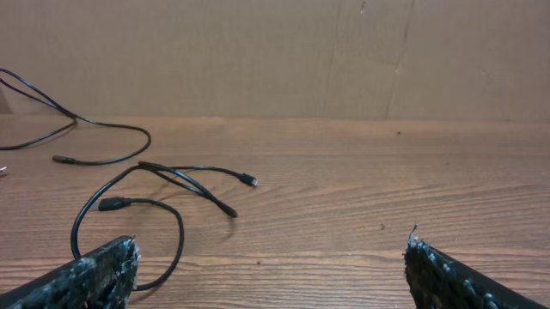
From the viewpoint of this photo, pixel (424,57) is 22.9 in away.
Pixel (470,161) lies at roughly 19.2 in from the camera.
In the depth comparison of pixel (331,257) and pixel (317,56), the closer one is pixel (331,257).
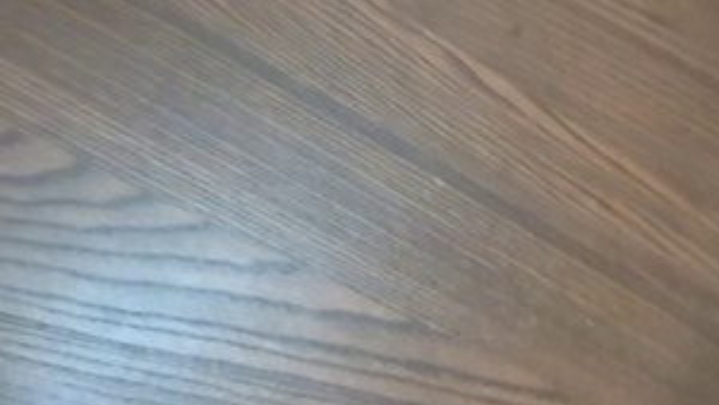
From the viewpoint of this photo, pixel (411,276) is 16.5 in away.
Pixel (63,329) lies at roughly 13.4 in from the camera.
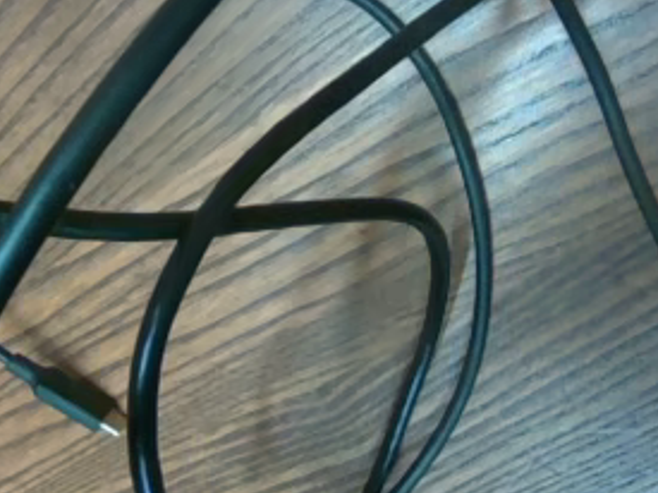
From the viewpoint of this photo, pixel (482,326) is 7.7 in away.
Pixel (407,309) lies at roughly 8.3 in from the camera.
